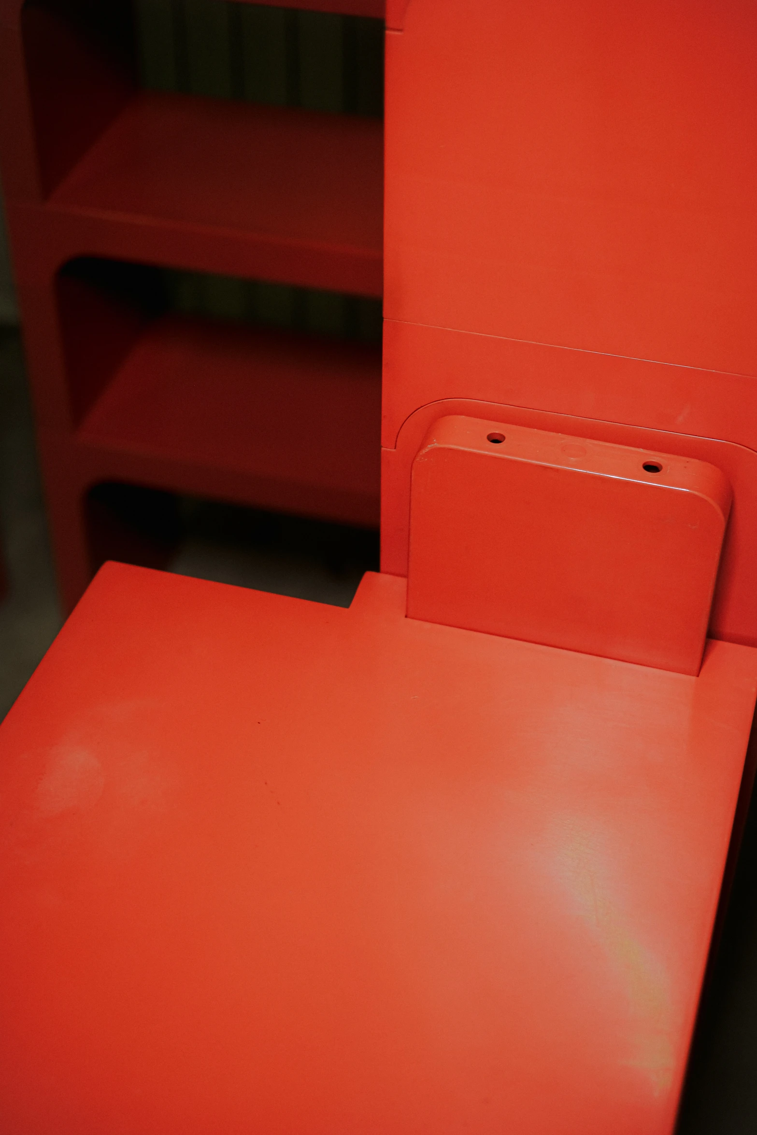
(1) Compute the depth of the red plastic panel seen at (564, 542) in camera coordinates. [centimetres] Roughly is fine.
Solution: Roughly 113 cm
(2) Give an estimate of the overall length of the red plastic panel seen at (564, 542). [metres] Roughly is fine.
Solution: Roughly 0.20 m
